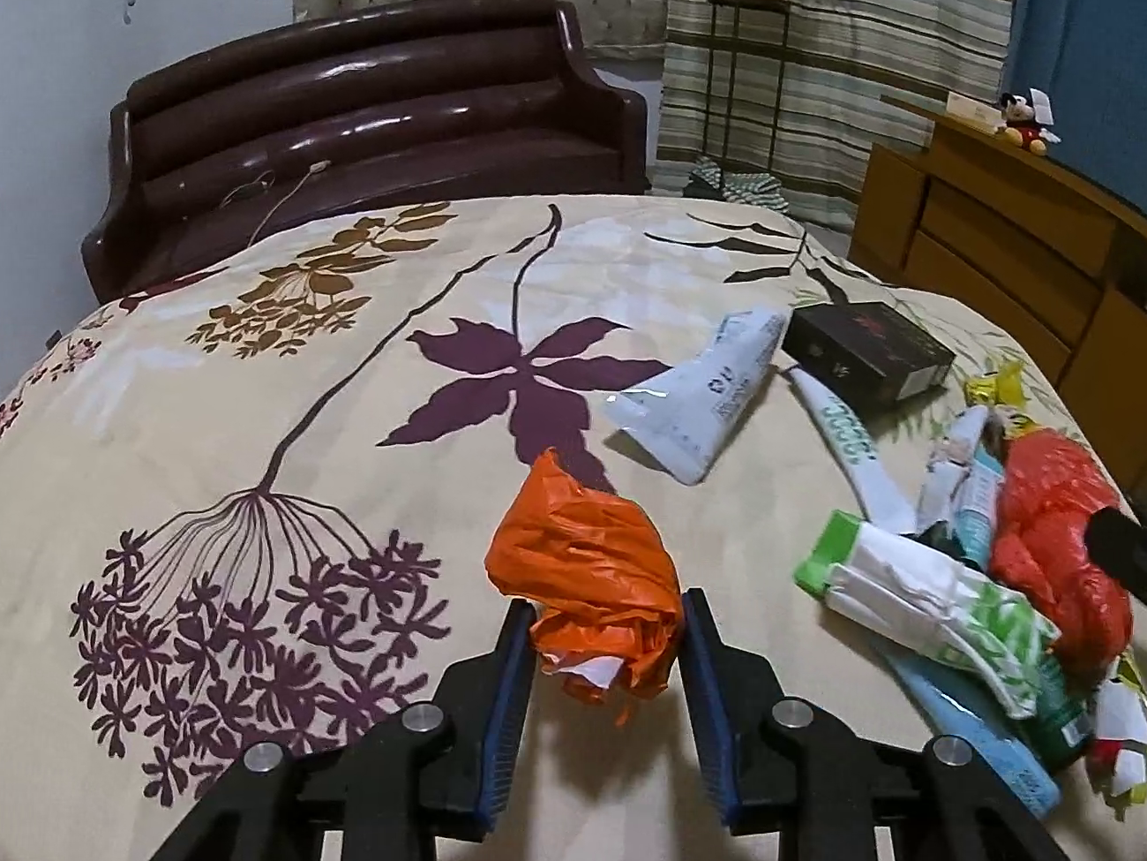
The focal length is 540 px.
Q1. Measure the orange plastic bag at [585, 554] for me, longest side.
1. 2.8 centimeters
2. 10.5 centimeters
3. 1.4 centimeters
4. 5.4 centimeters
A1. 4

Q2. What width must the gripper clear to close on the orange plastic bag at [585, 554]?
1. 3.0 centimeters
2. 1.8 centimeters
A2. 1

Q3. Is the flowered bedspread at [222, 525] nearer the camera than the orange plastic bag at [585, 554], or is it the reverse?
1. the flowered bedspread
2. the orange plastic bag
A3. 2

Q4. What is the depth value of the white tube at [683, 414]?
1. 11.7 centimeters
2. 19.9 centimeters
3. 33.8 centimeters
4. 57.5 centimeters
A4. 2

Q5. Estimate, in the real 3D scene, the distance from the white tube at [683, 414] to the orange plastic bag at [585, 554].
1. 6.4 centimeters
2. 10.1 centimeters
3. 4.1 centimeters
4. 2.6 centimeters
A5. 2

